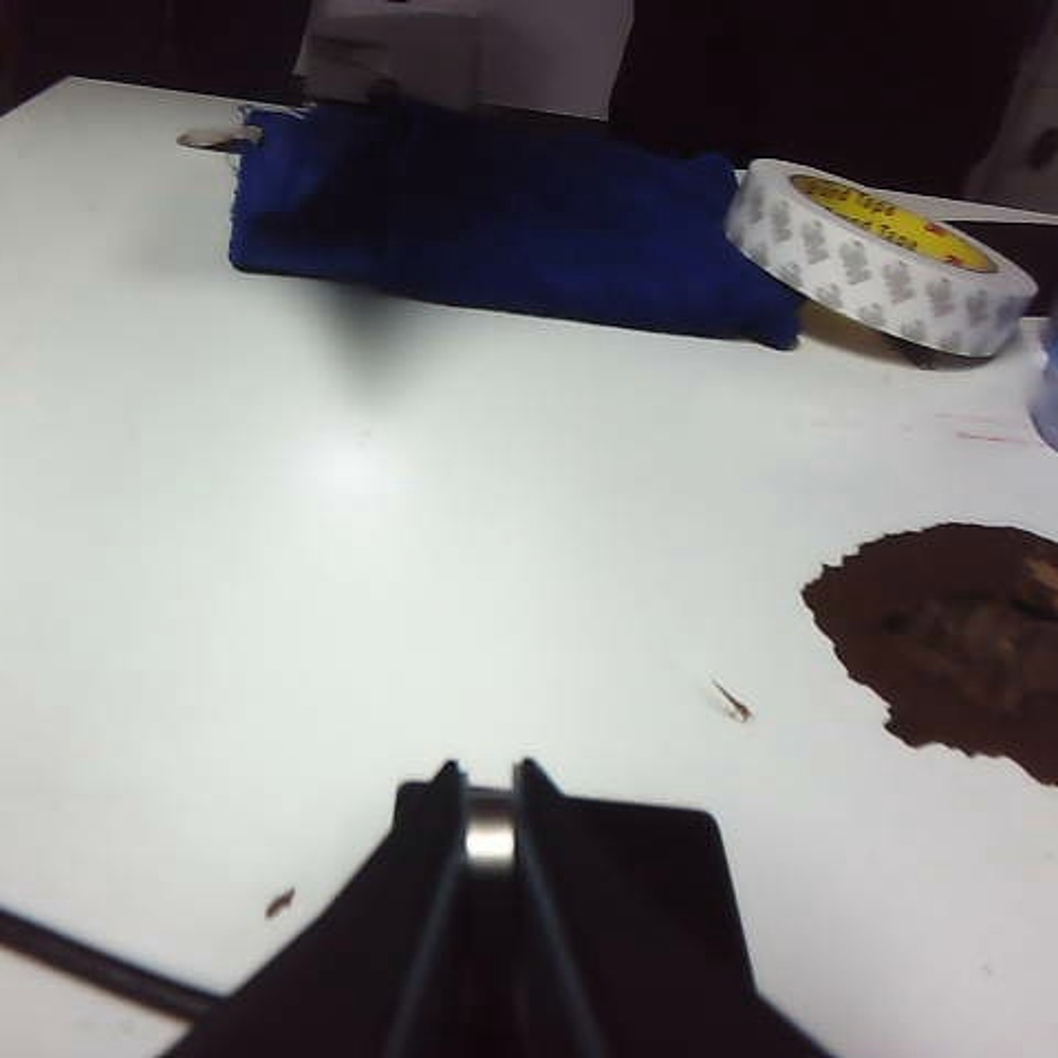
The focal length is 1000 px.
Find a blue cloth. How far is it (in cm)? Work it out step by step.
Location: (411, 199)
Endpoints: (241, 172), (743, 256)
Size in pixels = √((743 - 241)² + (256 - 172)²) = 509 px
True size ≈ 19.3 cm
Distance = focal length × true size / size in pixels = 1000 × 19.3 / 509 = 37.9 cm
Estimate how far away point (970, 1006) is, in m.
0.16
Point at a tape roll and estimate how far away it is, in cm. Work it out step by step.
Location: (895, 270)
Endpoints: (735, 196), (1015, 325)
Size in pixels = √((1015 - 735)² + (325 - 196)²) = 308 px
True size ≈ 10.8 cm
Distance = focal length × true size / size in pixels = 1000 × 10.8 / 308 = 35.1 cm
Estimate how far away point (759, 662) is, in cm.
21.6
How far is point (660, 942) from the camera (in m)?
0.07
